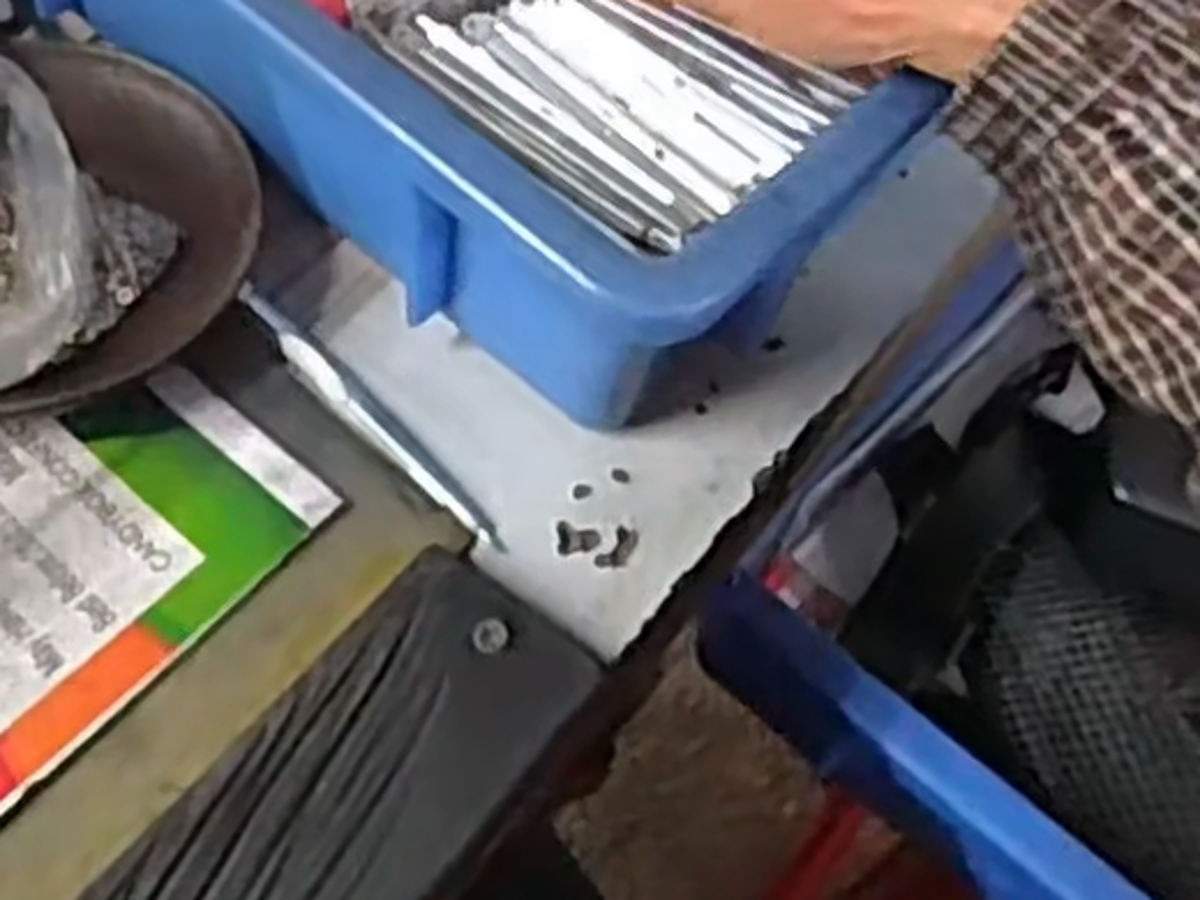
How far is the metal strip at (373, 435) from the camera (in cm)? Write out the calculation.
Edges: (239, 296), (498, 547)
Physical size ≈ 8.6 cm
Apparent size = √((498 − 239)² + (547 − 296)²) = 361 px
Focal length ≈ 1490 px
Depth = focal length × physical size / apparent size = 1490 × 8.6 / 361 = 35.5 cm
